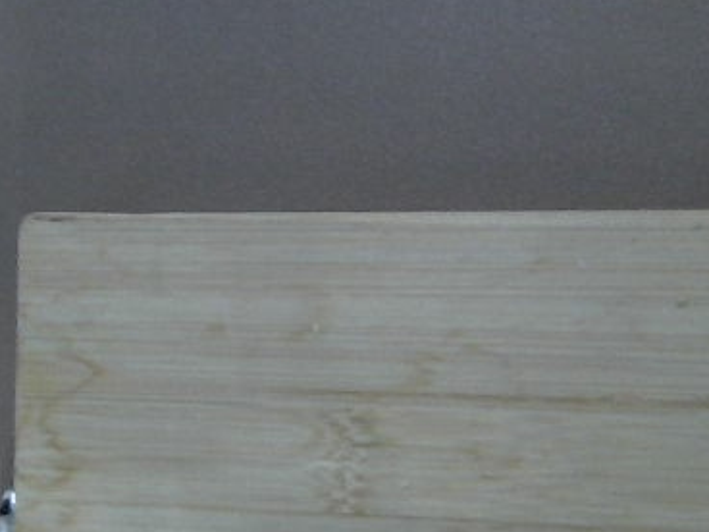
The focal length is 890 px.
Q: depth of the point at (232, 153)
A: 21.0 centimetres
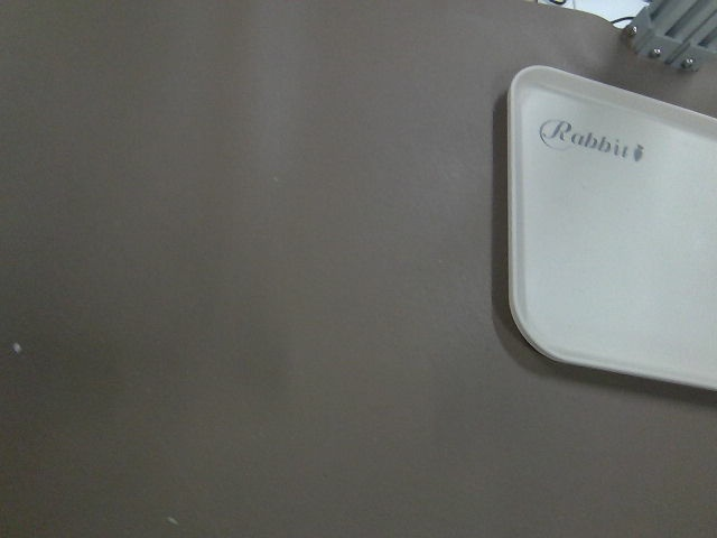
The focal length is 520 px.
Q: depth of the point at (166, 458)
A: 24.2 centimetres
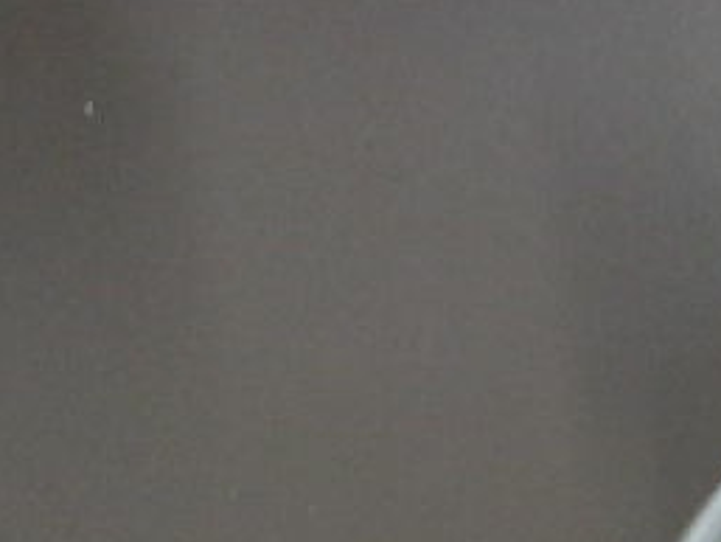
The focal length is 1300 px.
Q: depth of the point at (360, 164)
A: 24.2 centimetres
